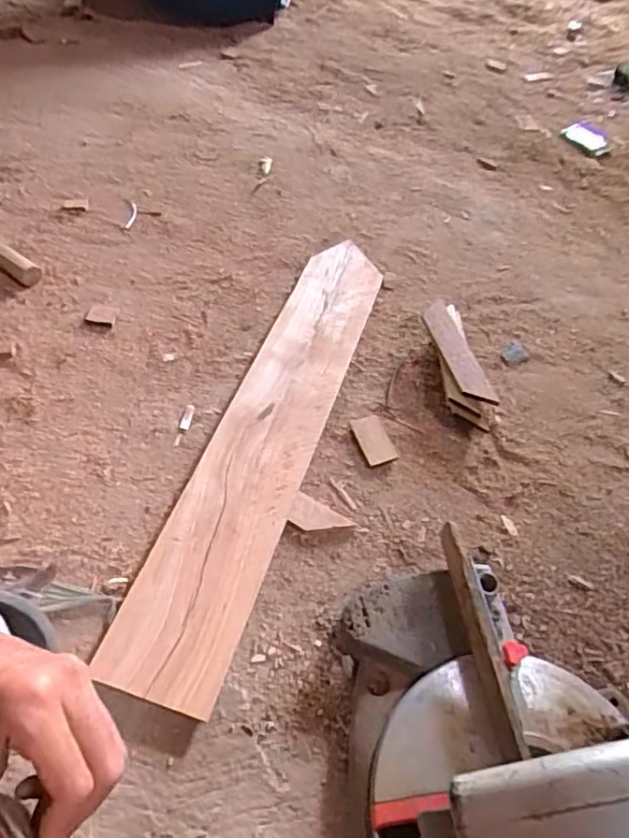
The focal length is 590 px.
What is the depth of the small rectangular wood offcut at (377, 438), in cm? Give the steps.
Edges: (362, 417), (385, 464)
Real size: about 6.0 cm
Apparent size = sqrt((385 - 362)^2 + (464 - 417)^2) = 52 px
Depth = focal length * real size / apparent size = 590 * 6.0 / 52 = 68.1 cm
